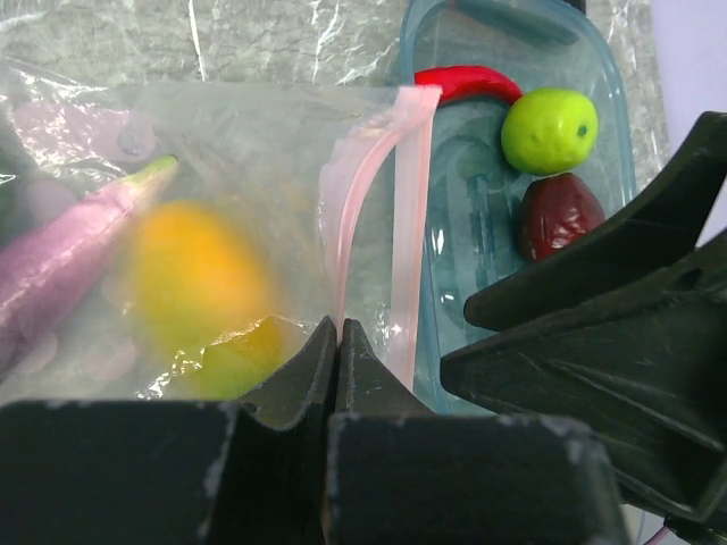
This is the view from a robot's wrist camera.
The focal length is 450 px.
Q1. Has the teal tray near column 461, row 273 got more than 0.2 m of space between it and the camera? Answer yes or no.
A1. yes

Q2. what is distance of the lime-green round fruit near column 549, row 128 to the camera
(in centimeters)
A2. about 36.8 cm

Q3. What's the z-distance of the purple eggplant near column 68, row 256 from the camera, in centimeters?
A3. about 23.5 cm

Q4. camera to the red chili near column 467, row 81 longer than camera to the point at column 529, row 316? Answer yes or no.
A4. yes

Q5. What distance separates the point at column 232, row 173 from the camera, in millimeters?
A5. about 302 mm

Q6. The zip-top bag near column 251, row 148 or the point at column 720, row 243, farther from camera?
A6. the zip-top bag near column 251, row 148

